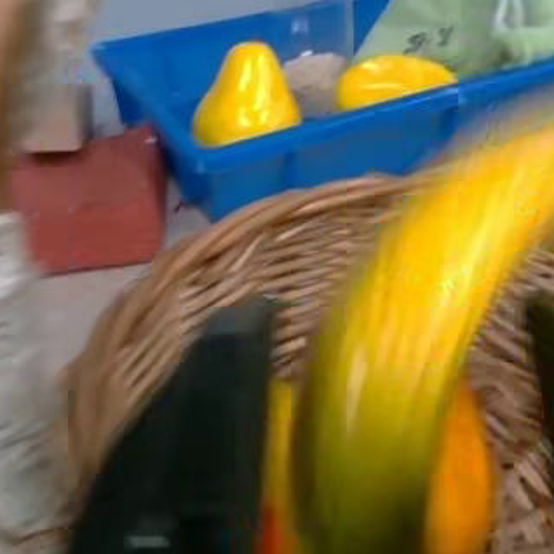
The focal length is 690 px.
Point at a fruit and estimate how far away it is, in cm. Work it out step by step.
Pixel: (248, 103)
Edges: (200, 103), (284, 80)
Size in the image = √((284 - 200)² + (103 - 80)²) = 87 px
Physical size ≈ 5.5 cm
Depth = focal length × physical size / size in the image = 690 × 5.5 / 87 = 43.6 cm
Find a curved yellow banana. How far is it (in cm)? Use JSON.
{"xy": [394, 338], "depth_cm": 9.5}
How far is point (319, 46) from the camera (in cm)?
53.9
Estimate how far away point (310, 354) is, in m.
0.11
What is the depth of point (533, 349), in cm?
12.4
